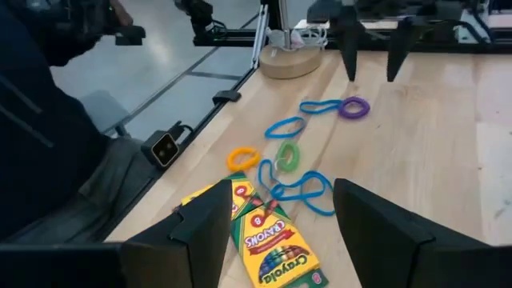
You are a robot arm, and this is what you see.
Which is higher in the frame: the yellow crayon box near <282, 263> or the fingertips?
The fingertips.
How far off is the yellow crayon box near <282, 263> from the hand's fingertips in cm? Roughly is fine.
20 centimetres.
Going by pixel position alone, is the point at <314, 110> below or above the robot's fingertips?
Above.
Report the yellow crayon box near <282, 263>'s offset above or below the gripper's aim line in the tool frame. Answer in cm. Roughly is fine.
Down by 16 centimetres.
